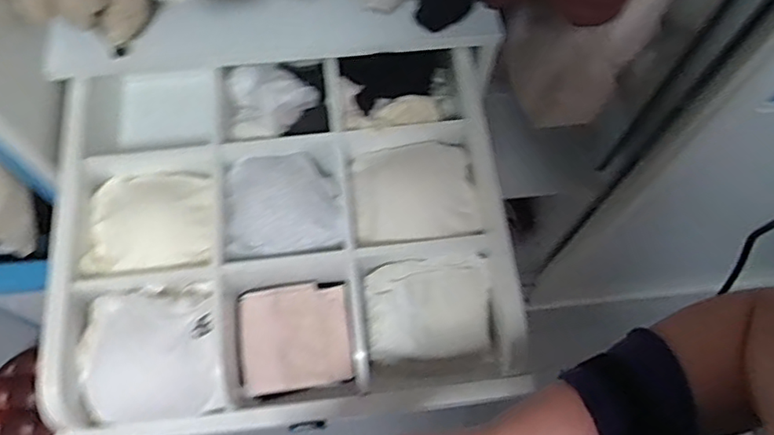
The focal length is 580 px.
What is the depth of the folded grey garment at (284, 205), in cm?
63.1
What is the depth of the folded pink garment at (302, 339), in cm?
60.5
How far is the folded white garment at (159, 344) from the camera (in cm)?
56.5
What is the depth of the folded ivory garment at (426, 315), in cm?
59.9
